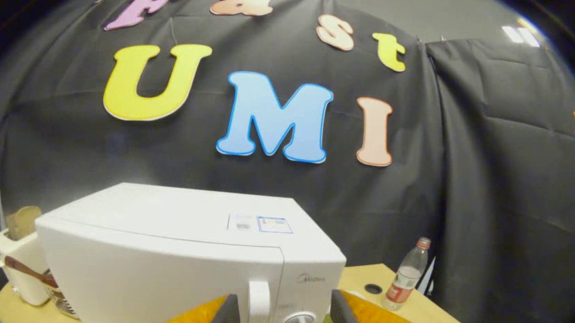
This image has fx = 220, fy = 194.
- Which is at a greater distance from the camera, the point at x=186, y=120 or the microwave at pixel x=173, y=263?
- the point at x=186, y=120
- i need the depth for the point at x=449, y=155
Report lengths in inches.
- 31.9 inches
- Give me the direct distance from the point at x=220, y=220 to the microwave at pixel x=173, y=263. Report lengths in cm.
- 12.0 centimeters
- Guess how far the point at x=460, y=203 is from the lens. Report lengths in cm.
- 69.3 centimeters
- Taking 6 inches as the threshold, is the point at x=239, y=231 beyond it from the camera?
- yes
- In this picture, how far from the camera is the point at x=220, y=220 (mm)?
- 304 millimeters
